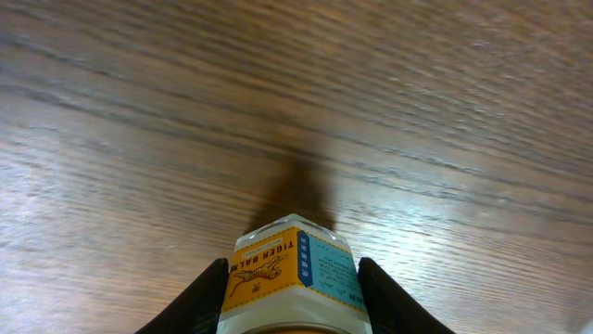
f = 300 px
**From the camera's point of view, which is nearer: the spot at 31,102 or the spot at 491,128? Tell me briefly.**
The spot at 31,102 is in front.

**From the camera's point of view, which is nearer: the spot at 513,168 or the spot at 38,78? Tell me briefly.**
The spot at 38,78 is in front.

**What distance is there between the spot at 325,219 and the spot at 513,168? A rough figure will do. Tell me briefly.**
Around 7 cm, point to point.

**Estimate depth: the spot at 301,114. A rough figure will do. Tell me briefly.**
9 cm.

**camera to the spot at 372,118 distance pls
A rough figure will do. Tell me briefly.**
About 9 cm.

